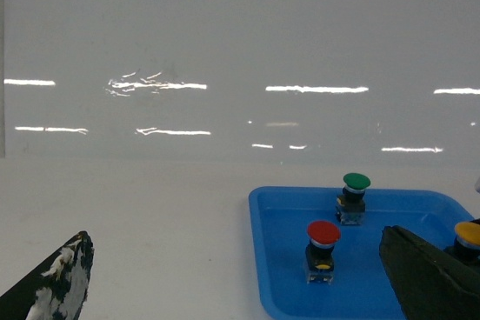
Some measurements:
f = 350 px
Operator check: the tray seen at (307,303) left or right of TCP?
That's right.
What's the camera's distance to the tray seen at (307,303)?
About 0.407m from the camera.
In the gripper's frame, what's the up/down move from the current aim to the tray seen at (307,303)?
Estimate: 0.278m down.
